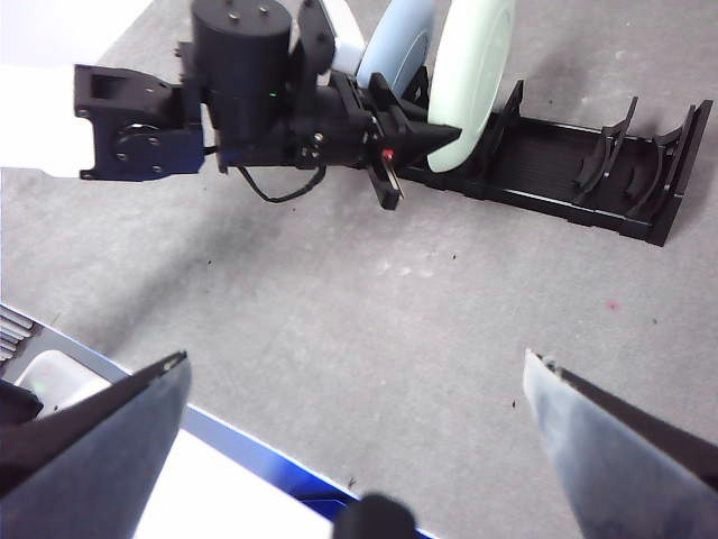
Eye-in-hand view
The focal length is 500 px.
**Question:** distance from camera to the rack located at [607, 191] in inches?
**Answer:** Approx. 20.8 inches

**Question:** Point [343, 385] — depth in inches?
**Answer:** Approx. 19.9 inches

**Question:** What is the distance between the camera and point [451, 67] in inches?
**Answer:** Approx. 16.0 inches

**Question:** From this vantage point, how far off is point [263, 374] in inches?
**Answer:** Approx. 21.0 inches

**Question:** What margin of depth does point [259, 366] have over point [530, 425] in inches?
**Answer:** Approx. 3.6 inches

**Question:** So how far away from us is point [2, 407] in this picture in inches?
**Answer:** Approx. 21.2 inches

